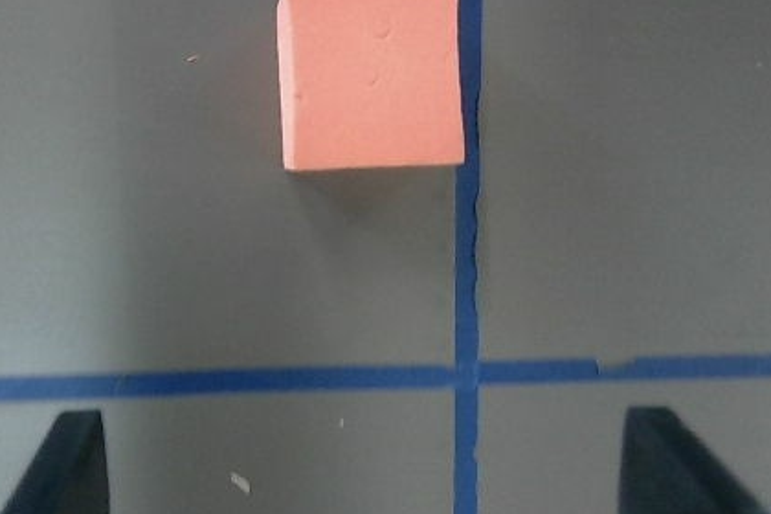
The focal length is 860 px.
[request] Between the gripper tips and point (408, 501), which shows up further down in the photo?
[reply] Point (408, 501)
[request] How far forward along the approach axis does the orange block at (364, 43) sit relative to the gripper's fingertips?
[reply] About 5.7 in
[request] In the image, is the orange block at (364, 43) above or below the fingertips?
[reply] Above
